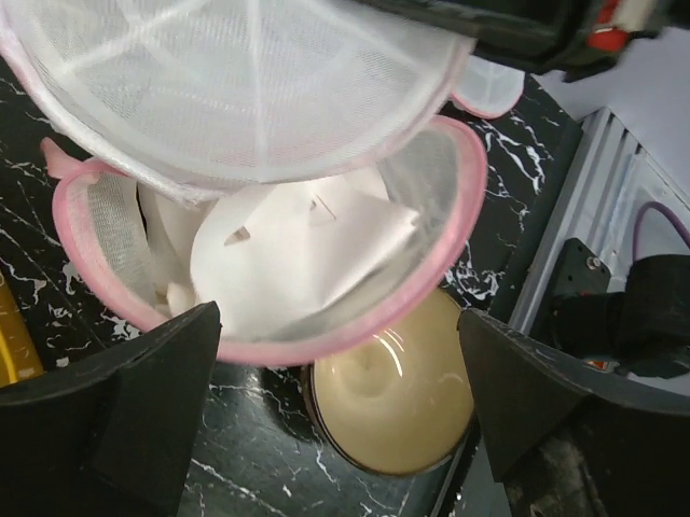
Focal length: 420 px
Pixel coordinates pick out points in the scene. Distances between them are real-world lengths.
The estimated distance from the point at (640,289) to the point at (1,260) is 0.442 m.
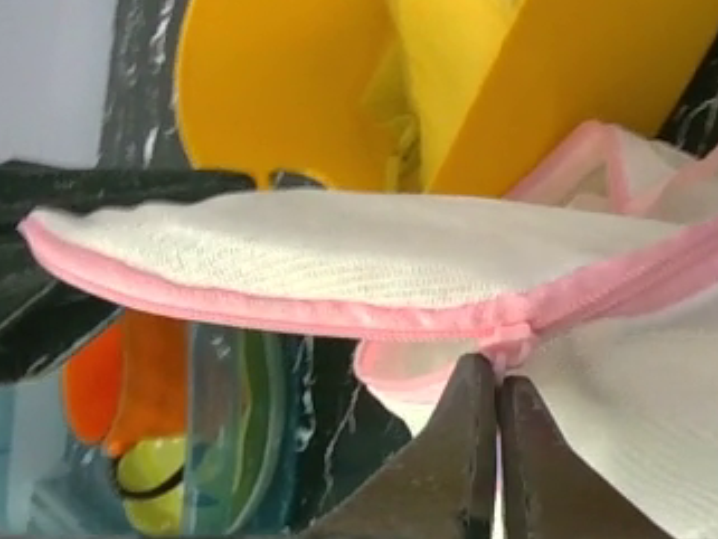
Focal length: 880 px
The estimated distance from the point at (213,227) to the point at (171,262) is 0.010 m.
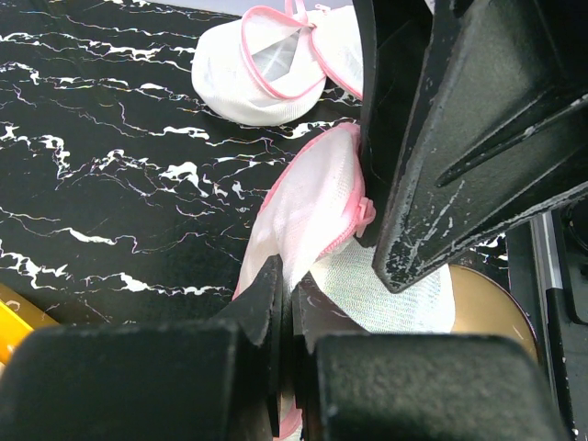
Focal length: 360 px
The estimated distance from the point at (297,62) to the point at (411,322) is 0.352 m.
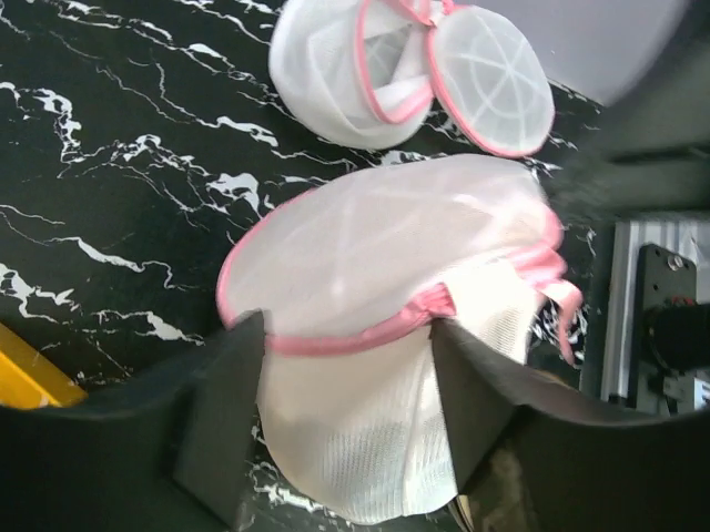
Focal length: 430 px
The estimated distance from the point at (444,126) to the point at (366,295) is 0.329 m.
